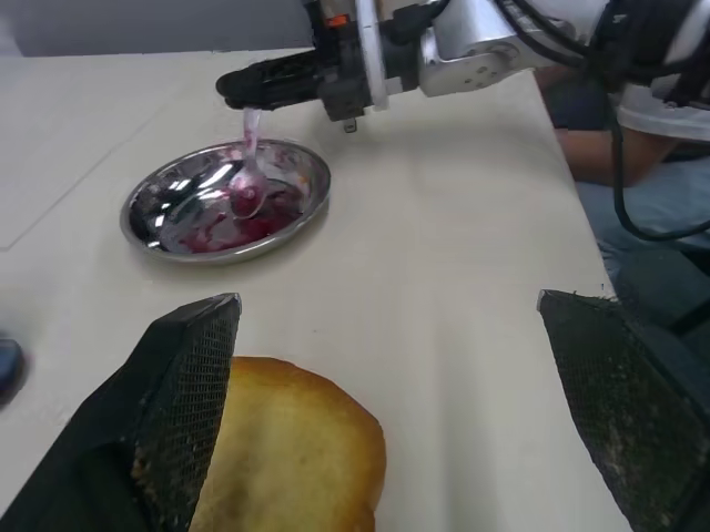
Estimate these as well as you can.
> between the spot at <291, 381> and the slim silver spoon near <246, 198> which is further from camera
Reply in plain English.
The farther one is the slim silver spoon near <246, 198>.
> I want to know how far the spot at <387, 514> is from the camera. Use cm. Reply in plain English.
That's 16.3cm.
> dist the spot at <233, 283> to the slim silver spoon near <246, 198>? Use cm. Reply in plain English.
Best guess: 7.5cm.
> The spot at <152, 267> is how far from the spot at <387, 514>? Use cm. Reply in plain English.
It's about 20.5cm.
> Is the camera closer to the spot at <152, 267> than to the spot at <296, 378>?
No
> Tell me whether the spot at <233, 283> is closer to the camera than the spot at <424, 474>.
No
